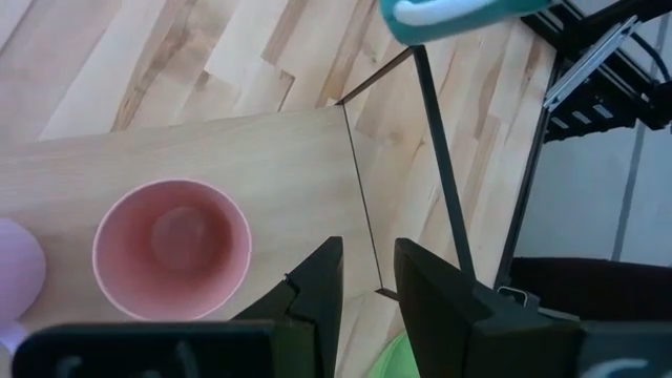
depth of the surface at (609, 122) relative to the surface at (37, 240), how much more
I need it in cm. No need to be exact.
~41 centimeters

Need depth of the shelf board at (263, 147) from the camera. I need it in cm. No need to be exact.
~32 centimeters

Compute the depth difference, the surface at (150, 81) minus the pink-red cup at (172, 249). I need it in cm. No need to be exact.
~4 centimeters

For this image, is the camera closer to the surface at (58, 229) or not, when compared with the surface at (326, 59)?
yes

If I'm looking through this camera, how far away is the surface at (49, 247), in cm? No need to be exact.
~26 centimeters

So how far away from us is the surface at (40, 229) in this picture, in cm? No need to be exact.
~25 centimeters

